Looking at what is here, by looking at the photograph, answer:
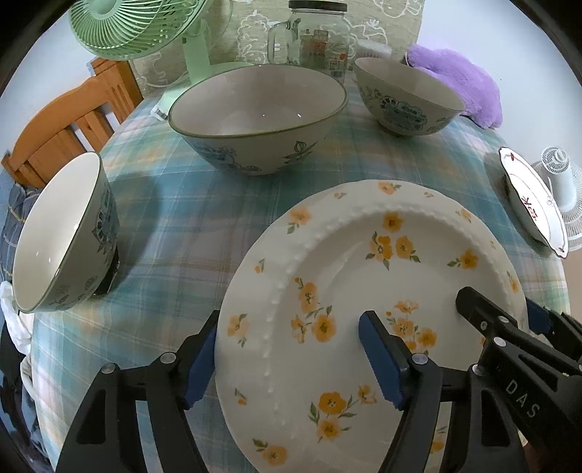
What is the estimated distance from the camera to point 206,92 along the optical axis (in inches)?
5.46

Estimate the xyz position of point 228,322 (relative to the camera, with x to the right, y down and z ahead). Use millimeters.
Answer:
(-30, 31, 96)

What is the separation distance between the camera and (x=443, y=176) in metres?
0.181

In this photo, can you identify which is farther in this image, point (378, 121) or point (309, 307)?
point (378, 121)

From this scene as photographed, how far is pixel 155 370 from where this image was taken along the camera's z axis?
62 mm

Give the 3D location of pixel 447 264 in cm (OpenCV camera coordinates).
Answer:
(10.6, 0.8, 12.8)

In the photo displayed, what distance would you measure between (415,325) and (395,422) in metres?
0.063

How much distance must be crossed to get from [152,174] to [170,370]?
0.624 ft

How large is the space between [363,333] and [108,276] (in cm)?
18.5

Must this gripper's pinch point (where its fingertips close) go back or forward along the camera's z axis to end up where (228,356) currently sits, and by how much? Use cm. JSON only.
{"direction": "back", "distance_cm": 4.2}

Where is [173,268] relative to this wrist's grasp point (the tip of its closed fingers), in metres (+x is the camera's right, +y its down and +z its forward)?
(-0.083, -0.024, 0.009)

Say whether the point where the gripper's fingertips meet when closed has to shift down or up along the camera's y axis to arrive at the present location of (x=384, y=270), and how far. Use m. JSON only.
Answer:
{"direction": "up", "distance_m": 0.024}

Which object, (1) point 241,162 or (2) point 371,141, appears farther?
(2) point 371,141

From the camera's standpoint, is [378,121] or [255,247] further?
[378,121]

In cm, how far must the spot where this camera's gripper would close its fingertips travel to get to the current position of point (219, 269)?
5.4

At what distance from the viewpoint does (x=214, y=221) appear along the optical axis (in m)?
0.154

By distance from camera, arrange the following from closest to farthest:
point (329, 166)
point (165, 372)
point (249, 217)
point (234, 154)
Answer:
point (165, 372) → point (234, 154) → point (249, 217) → point (329, 166)

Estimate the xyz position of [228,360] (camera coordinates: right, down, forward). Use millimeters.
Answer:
(-29, 47, 88)

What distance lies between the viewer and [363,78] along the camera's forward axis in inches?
5.99

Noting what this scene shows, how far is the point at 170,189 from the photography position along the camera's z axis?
0.170 metres

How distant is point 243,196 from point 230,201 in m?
0.011

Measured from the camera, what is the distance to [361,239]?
12.8cm

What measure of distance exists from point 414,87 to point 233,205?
251 mm

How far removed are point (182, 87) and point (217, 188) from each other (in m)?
0.225

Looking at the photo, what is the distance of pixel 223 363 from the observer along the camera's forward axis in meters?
0.087

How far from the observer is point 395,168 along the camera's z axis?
181 millimetres

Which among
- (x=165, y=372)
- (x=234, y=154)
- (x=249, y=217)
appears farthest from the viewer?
(x=249, y=217)
